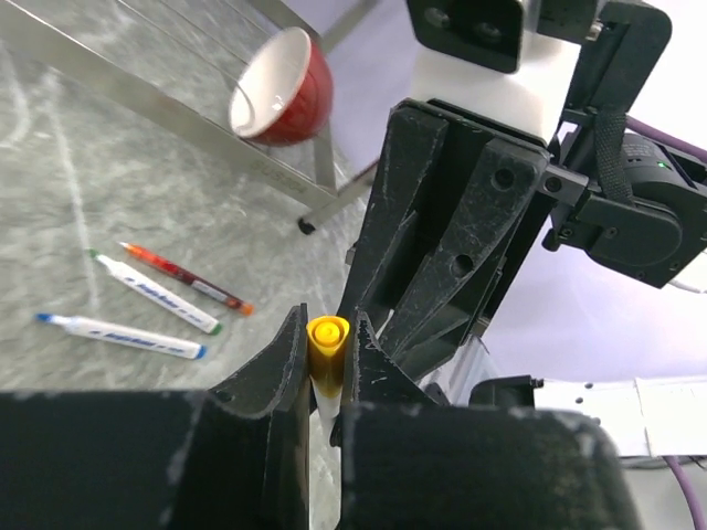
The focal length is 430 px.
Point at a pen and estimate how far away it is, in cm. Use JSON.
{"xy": [144, 254], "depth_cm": 33.0}
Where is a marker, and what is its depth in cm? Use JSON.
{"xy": [82, 326], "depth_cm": 27.5}
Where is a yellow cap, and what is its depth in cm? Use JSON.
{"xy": [327, 331], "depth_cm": 11.7}
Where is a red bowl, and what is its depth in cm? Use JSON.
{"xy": [288, 60], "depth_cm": 43.0}
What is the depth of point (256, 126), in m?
0.437
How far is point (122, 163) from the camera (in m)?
0.358
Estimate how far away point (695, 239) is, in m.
0.213
